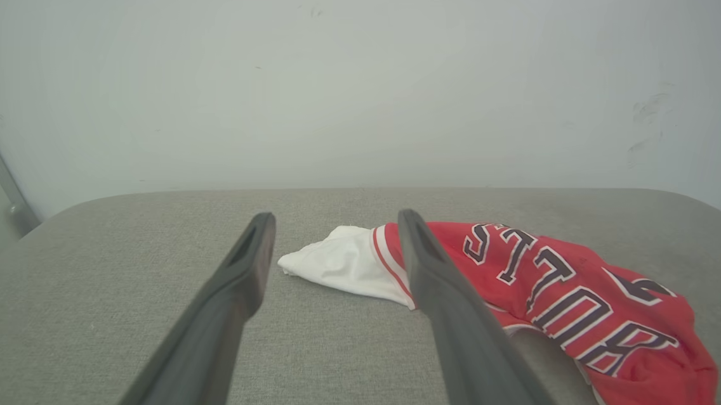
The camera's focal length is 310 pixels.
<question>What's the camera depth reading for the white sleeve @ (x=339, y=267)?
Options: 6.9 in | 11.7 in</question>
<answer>11.7 in</answer>
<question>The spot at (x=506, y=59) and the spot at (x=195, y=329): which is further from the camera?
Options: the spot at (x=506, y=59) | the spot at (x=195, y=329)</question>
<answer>the spot at (x=506, y=59)</answer>
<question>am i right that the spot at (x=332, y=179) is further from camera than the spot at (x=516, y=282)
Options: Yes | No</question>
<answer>Yes</answer>
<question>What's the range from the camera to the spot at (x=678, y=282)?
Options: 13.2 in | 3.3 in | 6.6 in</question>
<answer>13.2 in</answer>
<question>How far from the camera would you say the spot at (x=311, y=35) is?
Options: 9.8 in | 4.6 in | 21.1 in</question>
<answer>21.1 in</answer>
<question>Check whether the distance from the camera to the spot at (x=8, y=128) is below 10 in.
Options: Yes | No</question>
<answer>No</answer>
